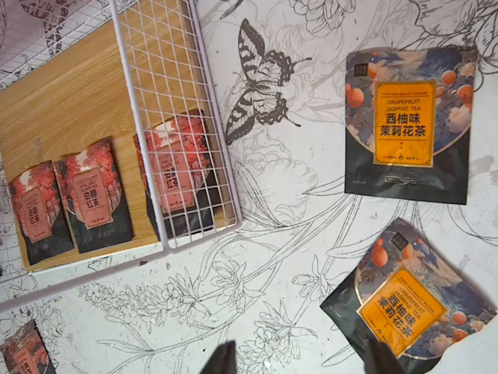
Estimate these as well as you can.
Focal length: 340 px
right or left: the reddish tea bag at (33, 189) position relative to gripper in the photo?
Answer: left
Keeping the gripper fixed, does the reddish-pink label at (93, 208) need to slide rightward to come in line with it?
Answer: yes
